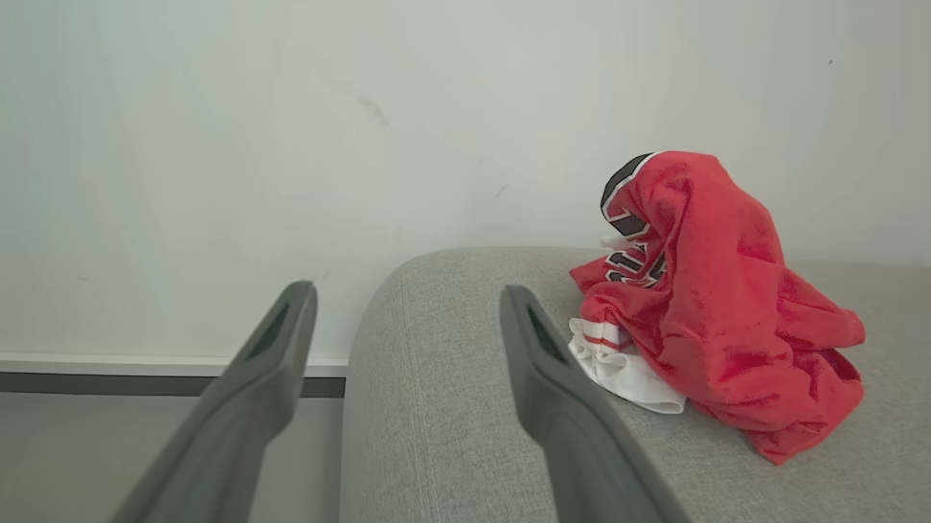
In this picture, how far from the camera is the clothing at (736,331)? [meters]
0.220
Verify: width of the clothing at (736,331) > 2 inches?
Yes.
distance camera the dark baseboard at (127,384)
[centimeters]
66.1
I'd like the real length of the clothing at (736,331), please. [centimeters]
17.5
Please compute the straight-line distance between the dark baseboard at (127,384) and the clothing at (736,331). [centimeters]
72.8
